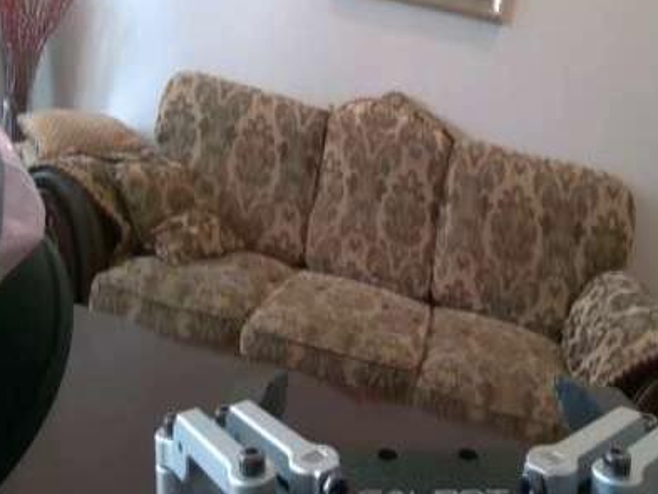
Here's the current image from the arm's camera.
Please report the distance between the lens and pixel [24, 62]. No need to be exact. 2.7 m
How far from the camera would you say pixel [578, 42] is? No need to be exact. 2.3 m
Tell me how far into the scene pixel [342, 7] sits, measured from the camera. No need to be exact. 2.5 m
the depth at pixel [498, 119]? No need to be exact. 2.4 m
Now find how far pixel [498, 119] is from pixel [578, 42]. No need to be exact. 0.4 m
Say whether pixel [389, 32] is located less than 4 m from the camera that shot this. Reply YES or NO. YES
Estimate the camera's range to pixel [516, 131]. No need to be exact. 2.4 m
